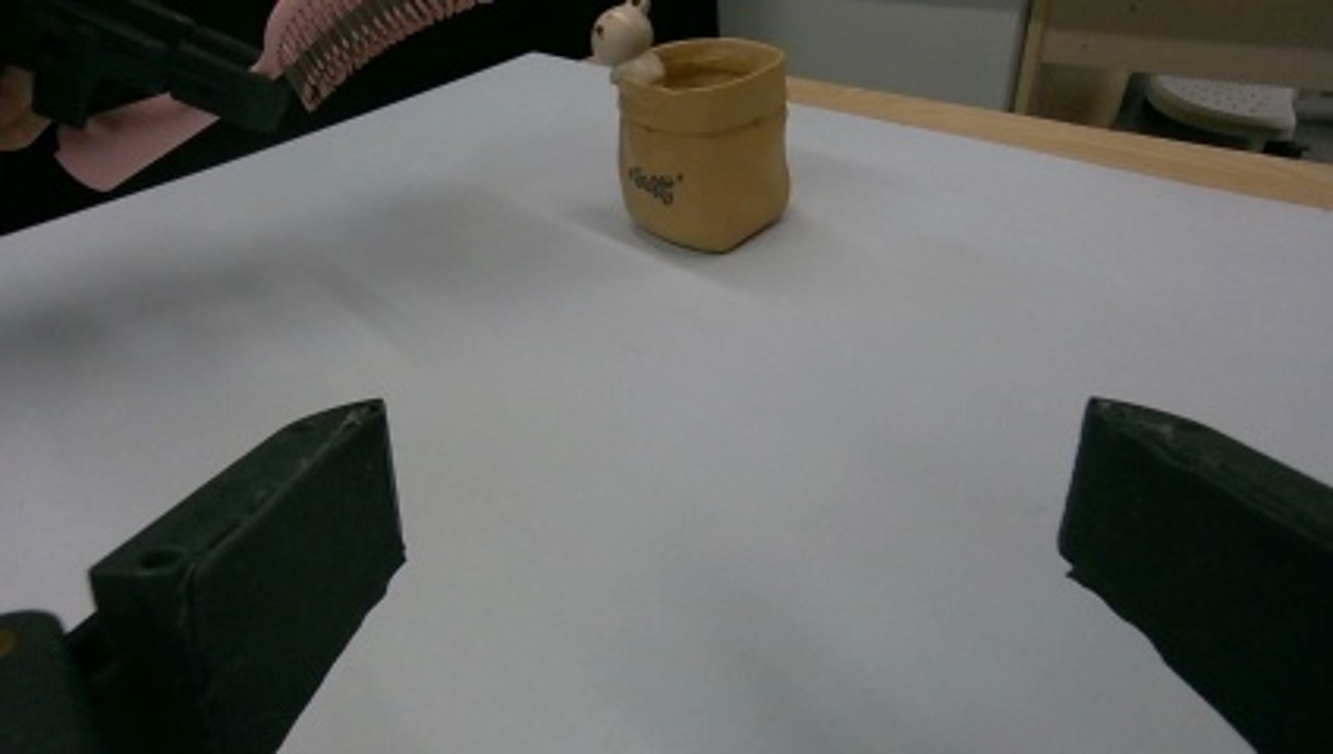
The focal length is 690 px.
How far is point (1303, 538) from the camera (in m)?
0.063
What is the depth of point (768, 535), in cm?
19.9
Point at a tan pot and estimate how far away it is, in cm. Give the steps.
Position in the image: (705, 139)
Endpoints: (619, 148), (783, 144)
Apparent span = √((783 − 619)² + (148 − 144)²) = 164 px
True span ≈ 7.5 cm
Depth = focal length × true span ÷ apparent span = 690 × 7.5 ÷ 164 = 31.6 cm
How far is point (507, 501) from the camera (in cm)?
22.2
